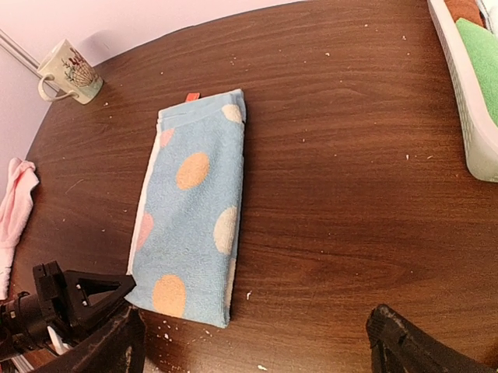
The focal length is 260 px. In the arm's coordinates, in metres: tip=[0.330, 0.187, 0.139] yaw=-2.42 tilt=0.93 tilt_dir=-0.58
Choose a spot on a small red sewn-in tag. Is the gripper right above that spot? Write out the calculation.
Small red sewn-in tag: pixel (192, 96)
Spot straight below the gripper: (308, 314)
Gap right in the picture ≈ -0.128 m
Gap up in the picture ≈ 0.272 m
Picture right, in the arm's axes = (cos(yaw), sin(yaw)) = (cos(-2.42), sin(-2.42)) = (-0.751, -0.661)
Picture up, in the arm's axes = (-sin(yaw), cos(yaw)) = (0.661, -0.751)
Move = gap right * picture right + gap up * picture up = -0.128 * (-0.751, -0.661) + 0.272 * (0.661, -0.751) = (0.276, -0.120) m
New position = tip + move = (0.330, 0.187) + (0.276, -0.120) = (0.606, 0.067) m
Distance to move = sqrt(0.276^2 + (-0.120)^2) = 0.301 m
Lined up (within 0.02 m)? 0.301 >= 0.02, so no
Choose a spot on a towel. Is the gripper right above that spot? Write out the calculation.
Towel: pixel (185, 233)
Spot straight below the gripper: (308, 314)
Gap right in the picture ≈ -0.111 m
Gap up in the picture ≈ 0.079 m
Picture right, in the arm's axes = (cos(yaw), sin(yaw)) = (cos(-2.42), sin(-2.42)) = (-0.751, -0.661)
Picture up, in the arm's axes = (-sin(yaw), cos(yaw)) = (0.661, -0.751)
Move = gap right * picture right + gap up * picture up = -0.111 * (-0.751, -0.661) + 0.079 * (0.661, -0.751) = (0.136, 0.014) m
New position = tip + move = (0.330, 0.187) + (0.136, 0.014) = (0.466, 0.201) m
Distance to move = sqrt(0.136^2 + 0.014^2) = 0.137 m
Lined up (within 0.02 m)? 0.137 >= 0.02, so no
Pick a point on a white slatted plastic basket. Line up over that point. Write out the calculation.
White slatted plastic basket: pixel (479, 130)
Spot straight below the gripper: (308, 314)
Gap right in the picture ≈ 0.152 m
Gap up in the picture ≈ 0.101 m
Picture right, in the arm's axes = (cos(yaw), sin(yaw)) = (cos(-2.42), sin(-2.42)) = (-0.751, -0.661)
Picture up, in the arm's axes = (-sin(yaw), cos(yaw)) = (0.661, -0.751)
Move = gap right * picture right + gap up * picture up = 0.152 * (-0.751, -0.661) + 0.101 * (0.661, -0.751) = (-0.047, -0.176) m
New position = tip + move = (0.330, 0.187) + (-0.047, -0.176) = (0.283, 0.011) m
Distance to move = sqrt((-0.047)^2 + (-0.176)^2) = 0.182 m
Lined up before the move (within 0.02 m)? 0.182 >= 0.02, so no
